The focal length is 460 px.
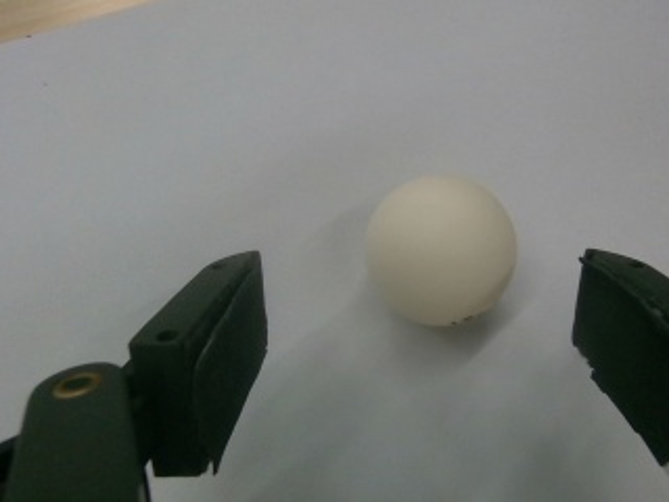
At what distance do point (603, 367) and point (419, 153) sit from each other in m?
0.11

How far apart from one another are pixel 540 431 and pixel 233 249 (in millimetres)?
103

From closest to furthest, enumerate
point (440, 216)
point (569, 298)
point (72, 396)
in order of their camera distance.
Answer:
1. point (72, 396)
2. point (440, 216)
3. point (569, 298)

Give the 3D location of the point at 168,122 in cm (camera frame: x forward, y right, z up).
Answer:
(17.9, -6.3, 4.9)

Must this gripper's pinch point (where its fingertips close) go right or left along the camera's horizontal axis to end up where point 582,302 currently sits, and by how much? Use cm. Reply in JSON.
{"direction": "right", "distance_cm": 3.1}

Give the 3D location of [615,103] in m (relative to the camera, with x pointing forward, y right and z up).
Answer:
(0.183, 0.121, 0.063)

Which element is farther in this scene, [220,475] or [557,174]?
[557,174]

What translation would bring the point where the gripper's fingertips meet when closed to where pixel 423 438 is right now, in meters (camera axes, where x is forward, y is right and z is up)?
(0.002, 0.003, -0.040)

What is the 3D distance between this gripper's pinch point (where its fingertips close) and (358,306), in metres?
0.03

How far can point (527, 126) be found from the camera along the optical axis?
0.18 meters

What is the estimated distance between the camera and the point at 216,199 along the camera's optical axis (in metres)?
0.16

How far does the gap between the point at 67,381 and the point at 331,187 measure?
0.356ft

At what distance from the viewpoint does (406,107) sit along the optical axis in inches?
7.20

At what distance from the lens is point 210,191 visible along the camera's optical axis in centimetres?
16.0

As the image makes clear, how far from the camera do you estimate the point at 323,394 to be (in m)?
0.12

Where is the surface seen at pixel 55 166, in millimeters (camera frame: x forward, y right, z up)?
(167, -97, 30)

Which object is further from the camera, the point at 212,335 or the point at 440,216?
the point at 440,216

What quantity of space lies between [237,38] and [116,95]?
5.8cm

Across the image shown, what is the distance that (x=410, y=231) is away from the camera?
108mm

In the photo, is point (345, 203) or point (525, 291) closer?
point (525, 291)

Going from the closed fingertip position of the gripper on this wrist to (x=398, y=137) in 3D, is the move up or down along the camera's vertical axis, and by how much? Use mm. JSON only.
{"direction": "up", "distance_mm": 51}

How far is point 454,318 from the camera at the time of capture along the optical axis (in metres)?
0.11

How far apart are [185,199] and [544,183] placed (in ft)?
0.42

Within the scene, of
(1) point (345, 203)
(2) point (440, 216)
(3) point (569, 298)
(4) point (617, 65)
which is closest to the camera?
(2) point (440, 216)

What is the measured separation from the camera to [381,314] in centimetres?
13.3

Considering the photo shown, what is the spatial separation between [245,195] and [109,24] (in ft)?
0.40

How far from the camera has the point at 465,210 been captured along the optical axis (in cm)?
10.6
